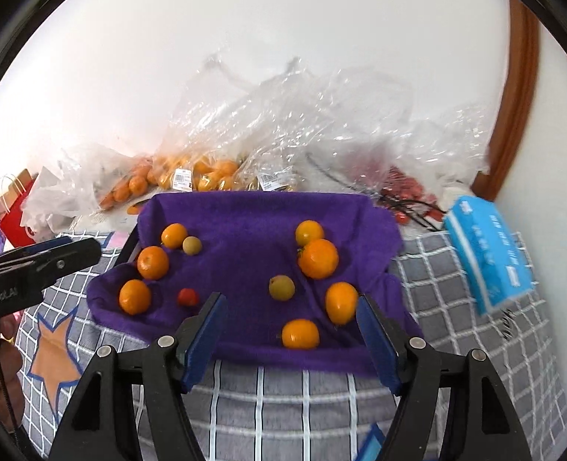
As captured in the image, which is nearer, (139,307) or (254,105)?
(139,307)

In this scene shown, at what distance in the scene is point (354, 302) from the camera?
0.655 ft

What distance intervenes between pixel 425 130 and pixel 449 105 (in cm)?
9.2

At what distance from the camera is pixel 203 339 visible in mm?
76

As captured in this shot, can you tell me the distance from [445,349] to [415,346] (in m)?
0.18

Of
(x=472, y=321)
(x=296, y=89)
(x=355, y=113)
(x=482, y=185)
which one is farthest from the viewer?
(x=482, y=185)

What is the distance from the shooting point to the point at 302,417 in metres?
0.15

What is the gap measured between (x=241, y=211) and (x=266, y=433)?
0.27 meters

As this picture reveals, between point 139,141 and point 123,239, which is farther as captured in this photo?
point 139,141

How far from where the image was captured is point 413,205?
0.30 metres

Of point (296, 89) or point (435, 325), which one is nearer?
point (435, 325)

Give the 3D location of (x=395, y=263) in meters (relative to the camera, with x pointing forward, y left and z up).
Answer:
(0.256, -0.138, -0.040)

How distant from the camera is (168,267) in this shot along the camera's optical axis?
25.6 centimetres

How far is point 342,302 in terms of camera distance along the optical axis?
0.20 metres

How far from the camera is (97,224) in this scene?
1.099 feet

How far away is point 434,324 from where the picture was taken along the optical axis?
19.3 cm

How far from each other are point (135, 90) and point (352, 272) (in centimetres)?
51.0

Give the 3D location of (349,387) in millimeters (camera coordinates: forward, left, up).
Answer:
(164, -58, -140)

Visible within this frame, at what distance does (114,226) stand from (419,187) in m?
0.52

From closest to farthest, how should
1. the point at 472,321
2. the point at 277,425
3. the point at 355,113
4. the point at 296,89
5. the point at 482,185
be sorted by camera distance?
1. the point at 277,425
2. the point at 472,321
3. the point at 296,89
4. the point at 355,113
5. the point at 482,185

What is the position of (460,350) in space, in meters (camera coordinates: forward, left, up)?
(0.160, -0.186, -0.125)

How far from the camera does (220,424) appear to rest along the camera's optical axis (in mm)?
144

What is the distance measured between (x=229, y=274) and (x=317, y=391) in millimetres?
158
